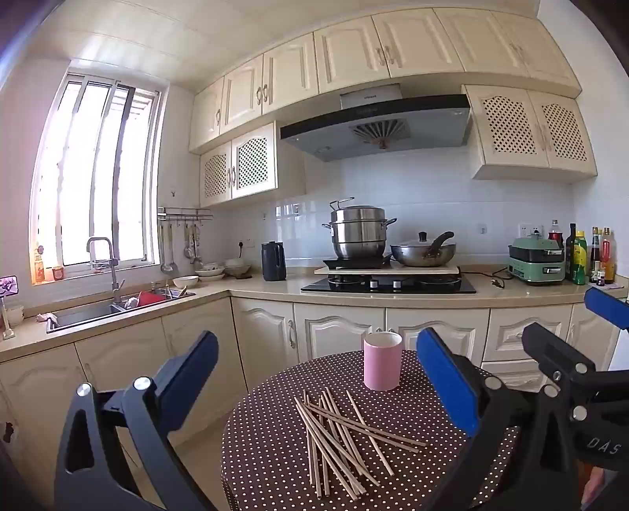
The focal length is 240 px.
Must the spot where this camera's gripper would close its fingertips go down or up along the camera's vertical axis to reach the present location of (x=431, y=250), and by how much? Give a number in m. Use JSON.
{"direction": "up", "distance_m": 0.083}

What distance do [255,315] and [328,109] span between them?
1.114 m

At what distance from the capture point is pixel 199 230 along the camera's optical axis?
1524mm

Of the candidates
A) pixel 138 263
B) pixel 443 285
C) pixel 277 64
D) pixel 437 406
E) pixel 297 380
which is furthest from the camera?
pixel 138 263

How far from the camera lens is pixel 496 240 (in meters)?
1.022

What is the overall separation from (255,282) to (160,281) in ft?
1.974

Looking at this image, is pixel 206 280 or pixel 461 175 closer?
pixel 461 175

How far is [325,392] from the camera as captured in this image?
1.426 ft

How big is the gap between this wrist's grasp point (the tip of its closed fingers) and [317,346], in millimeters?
903

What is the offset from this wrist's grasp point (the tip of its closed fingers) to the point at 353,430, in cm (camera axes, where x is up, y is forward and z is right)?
(-23.2, 18.5, 5.8)

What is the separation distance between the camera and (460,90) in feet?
2.547

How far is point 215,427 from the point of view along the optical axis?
947 mm

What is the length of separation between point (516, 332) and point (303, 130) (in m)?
1.169

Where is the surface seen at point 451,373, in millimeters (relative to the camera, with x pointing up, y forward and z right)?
(-42, 74, 51)

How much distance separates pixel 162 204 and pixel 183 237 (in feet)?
0.855

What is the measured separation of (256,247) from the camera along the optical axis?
1721 mm

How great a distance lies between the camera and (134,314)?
0.688 meters

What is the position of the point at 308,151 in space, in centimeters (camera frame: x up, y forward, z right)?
(60.2, 120.6, -4.4)

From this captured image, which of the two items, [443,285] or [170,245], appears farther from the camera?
[170,245]

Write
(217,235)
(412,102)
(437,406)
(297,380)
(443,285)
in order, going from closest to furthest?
1. (437,406)
2. (297,380)
3. (412,102)
4. (443,285)
5. (217,235)

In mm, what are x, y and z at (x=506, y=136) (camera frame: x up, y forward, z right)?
(547, 692, 817)

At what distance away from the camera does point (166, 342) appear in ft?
2.589

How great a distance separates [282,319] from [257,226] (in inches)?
34.71

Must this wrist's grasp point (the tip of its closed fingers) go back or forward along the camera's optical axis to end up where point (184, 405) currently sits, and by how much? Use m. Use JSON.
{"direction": "back", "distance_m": 0.058}

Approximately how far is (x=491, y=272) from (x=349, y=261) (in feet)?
2.554

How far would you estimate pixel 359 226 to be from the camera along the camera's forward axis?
3.390 feet

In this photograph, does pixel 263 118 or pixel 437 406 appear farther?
pixel 263 118
